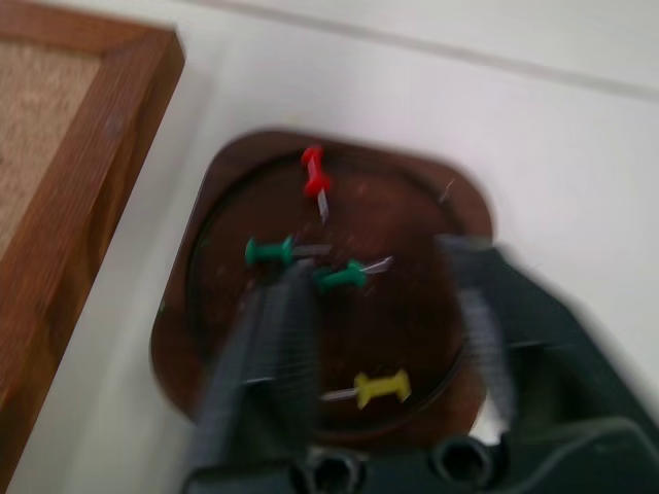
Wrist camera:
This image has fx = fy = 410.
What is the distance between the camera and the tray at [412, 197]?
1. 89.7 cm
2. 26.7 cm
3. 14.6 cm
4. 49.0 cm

3.

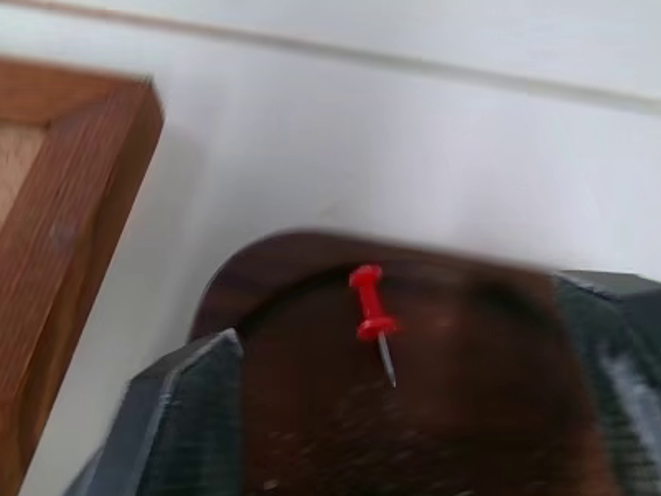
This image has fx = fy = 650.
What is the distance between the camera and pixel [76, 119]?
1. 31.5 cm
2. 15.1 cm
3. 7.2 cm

2.

